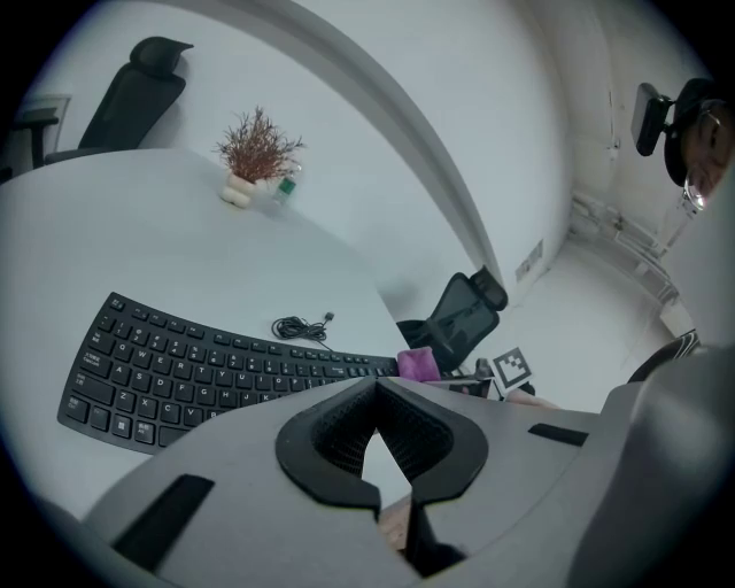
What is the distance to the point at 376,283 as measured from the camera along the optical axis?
1.254 m

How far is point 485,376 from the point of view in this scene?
23.9 centimetres

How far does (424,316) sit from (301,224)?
1.459 m

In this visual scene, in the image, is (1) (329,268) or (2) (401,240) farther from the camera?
(2) (401,240)

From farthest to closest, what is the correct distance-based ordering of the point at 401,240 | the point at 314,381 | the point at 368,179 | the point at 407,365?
the point at 401,240 > the point at 368,179 > the point at 407,365 > the point at 314,381

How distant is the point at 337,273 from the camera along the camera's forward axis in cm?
54.4

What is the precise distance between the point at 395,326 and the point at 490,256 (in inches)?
55.17

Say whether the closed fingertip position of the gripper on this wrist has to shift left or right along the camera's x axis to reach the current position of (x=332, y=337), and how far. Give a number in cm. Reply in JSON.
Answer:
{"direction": "left", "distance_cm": 7.8}

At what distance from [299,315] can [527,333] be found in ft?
9.465

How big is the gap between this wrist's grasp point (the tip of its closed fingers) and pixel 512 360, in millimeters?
245

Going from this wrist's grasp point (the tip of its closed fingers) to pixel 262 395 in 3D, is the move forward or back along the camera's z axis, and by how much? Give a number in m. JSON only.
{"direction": "forward", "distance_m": 0.025}

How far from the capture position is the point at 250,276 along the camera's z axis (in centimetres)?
26.1

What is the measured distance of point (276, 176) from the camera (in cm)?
42.1

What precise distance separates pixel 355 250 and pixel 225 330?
35.38 inches

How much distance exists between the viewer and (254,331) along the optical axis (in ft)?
0.641

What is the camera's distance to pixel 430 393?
3.39 inches

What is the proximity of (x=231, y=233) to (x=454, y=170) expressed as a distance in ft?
3.452

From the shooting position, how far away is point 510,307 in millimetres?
2209

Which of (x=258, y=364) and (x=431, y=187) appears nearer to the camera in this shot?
(x=258, y=364)

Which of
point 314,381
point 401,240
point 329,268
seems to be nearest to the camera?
point 314,381

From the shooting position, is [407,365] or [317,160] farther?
[317,160]

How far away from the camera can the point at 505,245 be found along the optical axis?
4.220 feet

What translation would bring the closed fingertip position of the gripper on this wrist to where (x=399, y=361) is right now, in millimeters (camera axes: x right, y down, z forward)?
(49, 86, 232)

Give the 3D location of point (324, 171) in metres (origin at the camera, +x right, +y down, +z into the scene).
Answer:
(-0.223, -0.583, 0.709)

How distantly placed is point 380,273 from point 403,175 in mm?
649

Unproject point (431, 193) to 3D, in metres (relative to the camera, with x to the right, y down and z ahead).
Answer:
(0.372, -0.626, 0.958)

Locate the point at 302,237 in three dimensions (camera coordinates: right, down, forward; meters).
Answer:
(-0.246, -0.204, 0.580)
